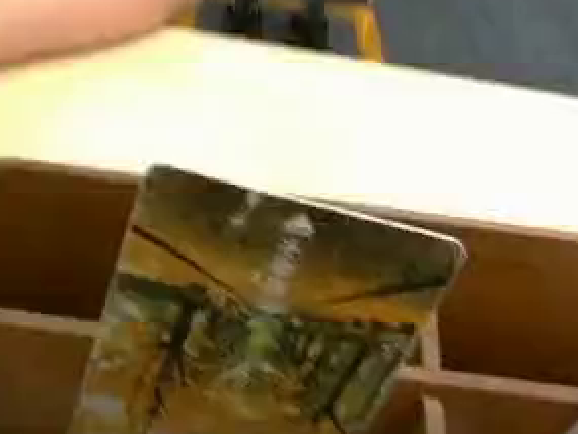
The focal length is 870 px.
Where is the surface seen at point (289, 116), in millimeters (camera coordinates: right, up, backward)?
(-2, 56, -480)

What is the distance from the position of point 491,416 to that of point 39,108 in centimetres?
32.5

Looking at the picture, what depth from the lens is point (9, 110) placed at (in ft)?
1.413

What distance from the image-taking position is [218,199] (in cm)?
14.1

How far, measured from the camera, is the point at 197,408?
17.0 centimetres

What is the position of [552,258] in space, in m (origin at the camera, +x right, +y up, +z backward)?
(0.052, -0.008, -0.188)

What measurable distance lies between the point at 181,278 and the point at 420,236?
40 millimetres

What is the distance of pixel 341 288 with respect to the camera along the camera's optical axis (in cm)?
15.3

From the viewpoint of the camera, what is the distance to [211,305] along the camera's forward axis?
0.154 metres

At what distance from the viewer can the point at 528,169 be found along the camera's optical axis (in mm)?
476

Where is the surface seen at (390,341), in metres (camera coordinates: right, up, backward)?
(0.017, -0.021, -0.161)

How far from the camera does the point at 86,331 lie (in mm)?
160

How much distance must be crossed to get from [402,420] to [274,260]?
0.156 ft

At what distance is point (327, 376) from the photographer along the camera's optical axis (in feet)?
0.542

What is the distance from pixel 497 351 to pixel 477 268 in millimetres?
25

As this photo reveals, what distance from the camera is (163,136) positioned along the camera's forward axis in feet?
1.434
